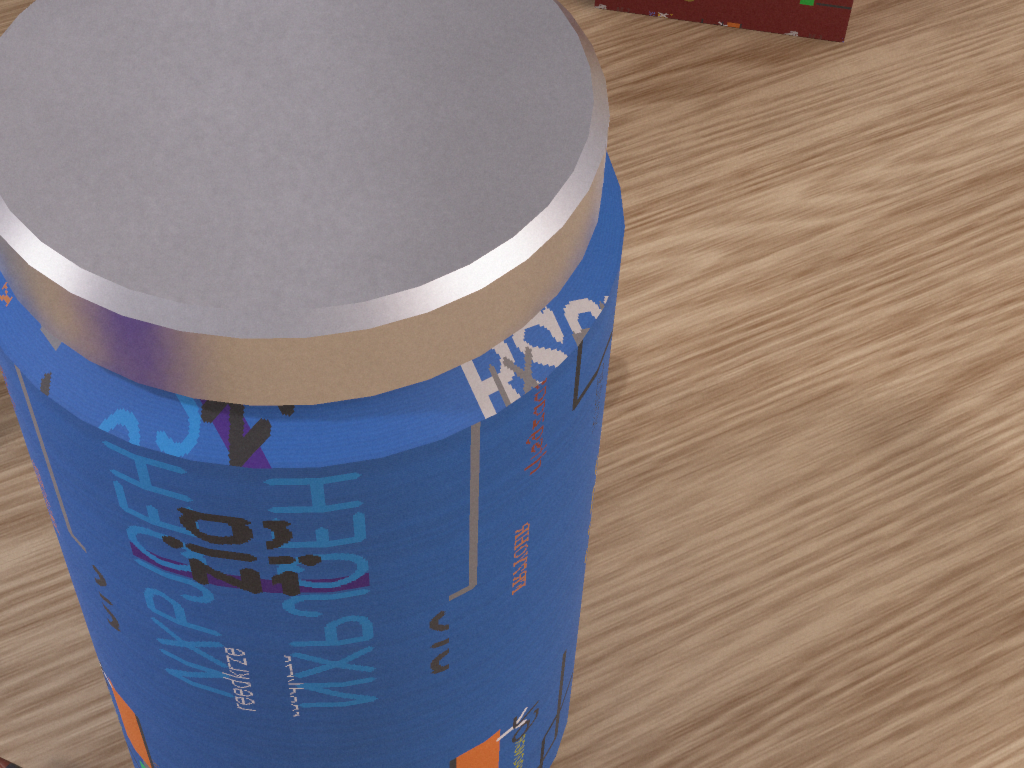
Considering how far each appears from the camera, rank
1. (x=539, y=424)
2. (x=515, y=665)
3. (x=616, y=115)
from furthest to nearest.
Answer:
(x=616, y=115), (x=515, y=665), (x=539, y=424)

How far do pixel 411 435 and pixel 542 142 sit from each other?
0.119ft

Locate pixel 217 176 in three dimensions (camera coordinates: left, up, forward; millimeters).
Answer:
(32, 23, 178)

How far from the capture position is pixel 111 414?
0.590ft

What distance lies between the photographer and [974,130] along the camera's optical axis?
40.4 cm

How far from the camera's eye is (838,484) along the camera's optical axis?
33.2 centimetres

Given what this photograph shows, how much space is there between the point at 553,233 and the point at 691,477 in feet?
0.54

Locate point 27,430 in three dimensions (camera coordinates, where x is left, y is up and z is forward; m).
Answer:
(0.060, -0.006, 0.201)

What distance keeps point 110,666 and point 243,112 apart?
97 mm

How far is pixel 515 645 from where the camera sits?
0.754 ft

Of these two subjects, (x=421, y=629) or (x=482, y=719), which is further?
(x=482, y=719)

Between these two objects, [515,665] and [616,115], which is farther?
[616,115]

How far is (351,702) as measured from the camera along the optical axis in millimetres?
219

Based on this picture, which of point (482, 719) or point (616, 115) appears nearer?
point (482, 719)

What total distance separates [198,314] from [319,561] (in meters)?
0.04

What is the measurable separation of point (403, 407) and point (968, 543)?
0.18 m

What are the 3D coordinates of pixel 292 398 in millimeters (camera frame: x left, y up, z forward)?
(24, -2, 173)

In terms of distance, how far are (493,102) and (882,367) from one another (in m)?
0.19

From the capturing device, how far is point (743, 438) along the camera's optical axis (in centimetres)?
33.9

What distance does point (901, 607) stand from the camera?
31.4 centimetres

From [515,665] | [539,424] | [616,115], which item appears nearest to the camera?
[539,424]

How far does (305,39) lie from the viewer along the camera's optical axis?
193 mm

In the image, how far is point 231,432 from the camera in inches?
6.97
